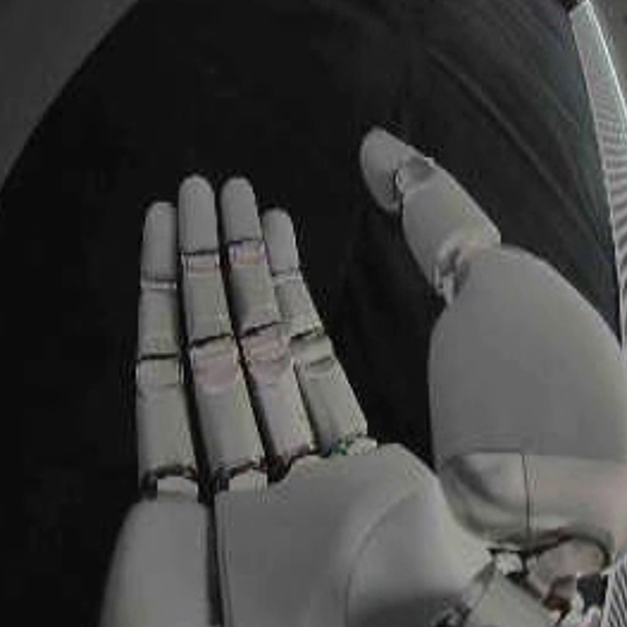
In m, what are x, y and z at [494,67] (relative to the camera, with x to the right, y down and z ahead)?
(0.731, -0.818, 1.029)

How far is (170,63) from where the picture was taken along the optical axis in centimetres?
50.1

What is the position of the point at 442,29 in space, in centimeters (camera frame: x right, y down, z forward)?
(43.2, -81.0, 89.8)

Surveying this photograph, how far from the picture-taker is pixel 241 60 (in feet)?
1.868

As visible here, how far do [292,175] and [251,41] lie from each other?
0.856 feet

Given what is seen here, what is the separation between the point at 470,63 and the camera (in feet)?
3.110

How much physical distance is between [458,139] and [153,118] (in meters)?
0.823

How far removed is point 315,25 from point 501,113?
0.806 metres

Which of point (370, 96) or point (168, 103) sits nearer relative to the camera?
point (168, 103)

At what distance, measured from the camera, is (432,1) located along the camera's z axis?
0.901m

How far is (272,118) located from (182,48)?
213 mm

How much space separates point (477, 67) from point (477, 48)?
0.109 meters

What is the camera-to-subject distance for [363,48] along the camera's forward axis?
0.721 metres

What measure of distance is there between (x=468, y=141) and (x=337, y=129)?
49.7 cm

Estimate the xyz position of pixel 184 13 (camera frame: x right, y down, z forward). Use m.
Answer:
(-0.285, -0.466, 0.517)

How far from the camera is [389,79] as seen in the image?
0.751m

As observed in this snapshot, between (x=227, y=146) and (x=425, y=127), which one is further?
(x=425, y=127)

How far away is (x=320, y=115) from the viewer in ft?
2.107

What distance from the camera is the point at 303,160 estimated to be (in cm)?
61.2

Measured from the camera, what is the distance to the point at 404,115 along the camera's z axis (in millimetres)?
756
